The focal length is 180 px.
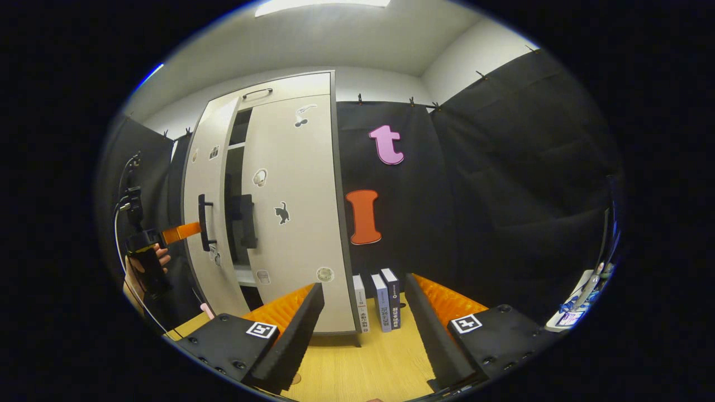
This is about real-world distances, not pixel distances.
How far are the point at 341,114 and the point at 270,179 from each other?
0.810 metres

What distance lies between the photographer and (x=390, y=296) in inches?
23.46

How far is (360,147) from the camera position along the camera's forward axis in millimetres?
953

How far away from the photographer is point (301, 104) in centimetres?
43.2

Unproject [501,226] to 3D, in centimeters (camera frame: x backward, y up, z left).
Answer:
(-67.9, -11.9, -71.3)

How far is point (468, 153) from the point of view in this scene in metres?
0.835

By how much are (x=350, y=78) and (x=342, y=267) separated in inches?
70.68

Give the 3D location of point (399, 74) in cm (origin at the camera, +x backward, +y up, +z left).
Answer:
(-140.9, 160.7, -44.3)

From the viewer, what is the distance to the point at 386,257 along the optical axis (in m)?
0.920

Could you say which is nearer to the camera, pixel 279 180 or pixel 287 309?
pixel 287 309

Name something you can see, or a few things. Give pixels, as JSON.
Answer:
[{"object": "tabletop", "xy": [368, 368]}]

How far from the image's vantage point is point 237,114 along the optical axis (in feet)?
1.477

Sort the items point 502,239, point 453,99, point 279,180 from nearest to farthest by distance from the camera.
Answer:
point 279,180 < point 502,239 < point 453,99

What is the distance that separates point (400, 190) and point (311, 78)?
74.8 cm

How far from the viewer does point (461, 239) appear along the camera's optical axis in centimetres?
90.3

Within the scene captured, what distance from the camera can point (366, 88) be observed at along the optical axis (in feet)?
4.284

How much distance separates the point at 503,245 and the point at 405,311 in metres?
0.624

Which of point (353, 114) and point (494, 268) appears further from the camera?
point (353, 114)
